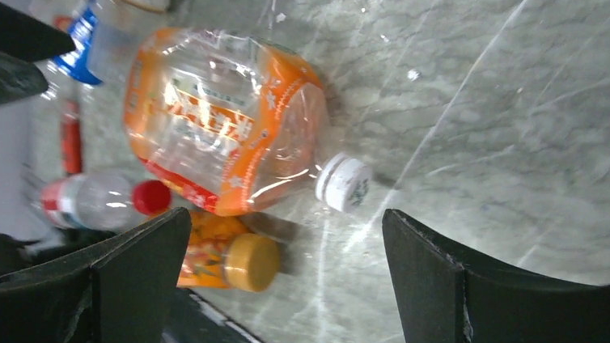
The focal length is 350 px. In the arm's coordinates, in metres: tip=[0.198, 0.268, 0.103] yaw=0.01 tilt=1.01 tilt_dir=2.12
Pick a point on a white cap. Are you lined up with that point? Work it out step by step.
White cap: at (342, 184)
Where the gripper would land if lowered vertically: (341, 203)
Gap right in the picture ~ 0.002 m
Gap up in the picture ~ 0.010 m
Picture right, in the arm's axes = (cos(yaw), sin(yaw)) = (cos(0.01), sin(0.01)) = (1.000, 0.010)
Picture up, in the arm's axes = (-sin(yaw), cos(yaw)) = (-0.010, 1.000)
Move = gap right * picture right + gap up * picture up = 0.002 * (1.000, 0.010) + 0.010 * (-0.010, 1.000) = (0.002, 0.010) m
New position = tip + move = (0.198, 0.268) + (0.002, 0.010) = (0.200, 0.278) m
Distance to move = sqrt(0.002**2 + 0.010**2) = 0.010 m
Lined up (within 0.02 m)? 0.010 < 0.02, so yes
